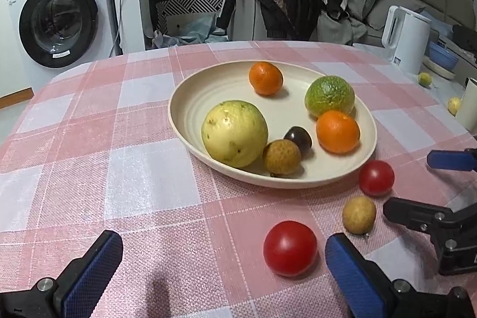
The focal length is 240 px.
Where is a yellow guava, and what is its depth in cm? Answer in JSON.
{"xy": [234, 134], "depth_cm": 18.4}
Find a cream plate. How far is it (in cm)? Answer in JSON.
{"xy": [186, 99], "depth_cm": 27.9}
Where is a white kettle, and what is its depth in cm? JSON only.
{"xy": [405, 38], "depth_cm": 68.0}
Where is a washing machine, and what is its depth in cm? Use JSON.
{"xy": [59, 20], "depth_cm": 99.8}
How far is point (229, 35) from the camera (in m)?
1.49
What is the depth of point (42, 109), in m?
0.31
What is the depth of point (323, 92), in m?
0.24
